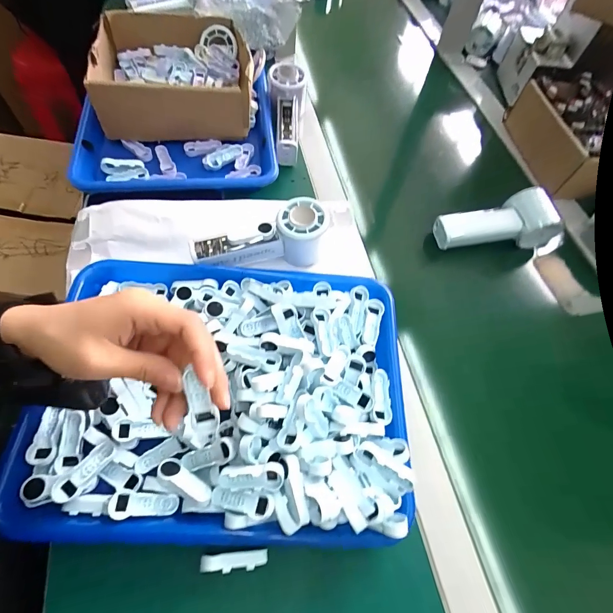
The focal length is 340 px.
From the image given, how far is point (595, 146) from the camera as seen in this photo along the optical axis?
19.86 inches

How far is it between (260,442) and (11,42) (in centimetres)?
133.4

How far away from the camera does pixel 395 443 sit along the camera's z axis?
297 mm

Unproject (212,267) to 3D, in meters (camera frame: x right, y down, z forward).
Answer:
(-0.101, -0.042, 0.370)

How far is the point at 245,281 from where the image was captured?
0.366 metres

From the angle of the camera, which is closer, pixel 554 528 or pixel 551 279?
pixel 551 279

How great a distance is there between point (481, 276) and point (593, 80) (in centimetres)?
36.7

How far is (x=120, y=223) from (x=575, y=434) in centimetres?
90.8

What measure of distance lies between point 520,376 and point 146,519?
0.785 m

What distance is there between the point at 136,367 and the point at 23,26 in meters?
1.187

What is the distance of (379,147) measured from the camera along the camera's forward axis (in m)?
1.388

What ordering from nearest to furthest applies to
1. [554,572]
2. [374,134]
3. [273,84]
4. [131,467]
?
[131,467]
[273,84]
[554,572]
[374,134]

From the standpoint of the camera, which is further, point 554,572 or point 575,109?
point 554,572

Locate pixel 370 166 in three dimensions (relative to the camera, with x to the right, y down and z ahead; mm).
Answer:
(268, -587, 1435)

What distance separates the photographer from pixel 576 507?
663 millimetres

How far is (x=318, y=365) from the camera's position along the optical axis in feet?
0.971

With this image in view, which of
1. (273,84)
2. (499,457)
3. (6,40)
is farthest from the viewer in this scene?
(6,40)

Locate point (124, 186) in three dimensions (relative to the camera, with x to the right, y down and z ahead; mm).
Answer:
(-222, -147, 419)

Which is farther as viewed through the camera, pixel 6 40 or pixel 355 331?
pixel 6 40

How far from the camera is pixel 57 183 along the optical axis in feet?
2.381

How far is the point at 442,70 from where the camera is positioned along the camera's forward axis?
0.752m

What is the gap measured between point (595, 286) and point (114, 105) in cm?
69.3

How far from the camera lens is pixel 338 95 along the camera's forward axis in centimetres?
128.1
